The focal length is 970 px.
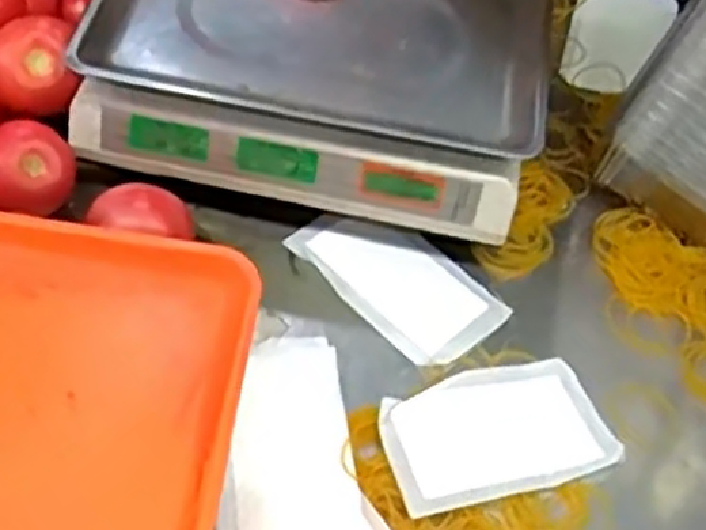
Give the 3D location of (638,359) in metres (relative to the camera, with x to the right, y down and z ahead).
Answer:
(0.207, 0.069, 0.723)

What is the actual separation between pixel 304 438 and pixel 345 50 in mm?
300

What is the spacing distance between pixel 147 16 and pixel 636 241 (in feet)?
1.379

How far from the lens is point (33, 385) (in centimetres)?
52.4

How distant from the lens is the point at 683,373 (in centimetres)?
71.6

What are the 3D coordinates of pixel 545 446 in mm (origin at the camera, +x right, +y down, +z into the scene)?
(127, 120, 655)

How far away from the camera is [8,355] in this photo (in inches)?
21.06

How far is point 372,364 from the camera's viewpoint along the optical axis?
68.5 cm

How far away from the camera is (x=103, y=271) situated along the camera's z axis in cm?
57.4

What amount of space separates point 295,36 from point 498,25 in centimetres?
16.7

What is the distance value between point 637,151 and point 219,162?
0.317 meters

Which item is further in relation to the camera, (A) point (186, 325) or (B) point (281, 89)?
(B) point (281, 89)

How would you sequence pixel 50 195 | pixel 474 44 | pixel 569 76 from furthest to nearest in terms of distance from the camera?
pixel 569 76
pixel 474 44
pixel 50 195

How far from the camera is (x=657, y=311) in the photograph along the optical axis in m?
0.753

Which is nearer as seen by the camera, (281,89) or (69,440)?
(69,440)

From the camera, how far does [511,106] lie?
725mm

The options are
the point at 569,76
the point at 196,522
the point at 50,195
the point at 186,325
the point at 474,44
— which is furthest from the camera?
the point at 569,76

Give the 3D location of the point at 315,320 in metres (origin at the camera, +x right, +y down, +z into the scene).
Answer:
(-0.027, 0.040, 0.705)

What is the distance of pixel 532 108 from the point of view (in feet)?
2.377

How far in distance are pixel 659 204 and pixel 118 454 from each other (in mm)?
471

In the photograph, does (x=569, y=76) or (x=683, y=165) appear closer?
(x=683, y=165)

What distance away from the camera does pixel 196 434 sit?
0.512m

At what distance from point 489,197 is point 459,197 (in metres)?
0.022
